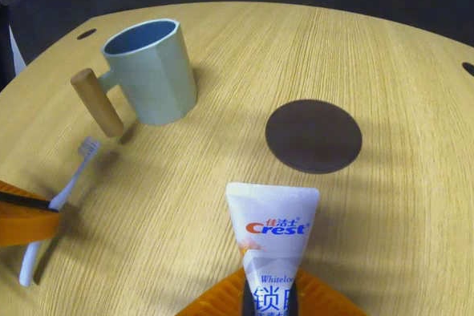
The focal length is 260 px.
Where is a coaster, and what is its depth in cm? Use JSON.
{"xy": [313, 136], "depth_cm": 21.6}
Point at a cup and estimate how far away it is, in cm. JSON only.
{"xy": [150, 71], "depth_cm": 18.0}
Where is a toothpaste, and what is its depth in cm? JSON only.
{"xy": [272, 244], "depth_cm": 11.7}
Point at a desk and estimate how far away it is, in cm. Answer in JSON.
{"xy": [432, 204], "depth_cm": 17.8}
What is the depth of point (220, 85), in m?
0.26
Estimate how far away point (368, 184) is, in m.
0.19
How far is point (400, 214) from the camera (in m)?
0.17
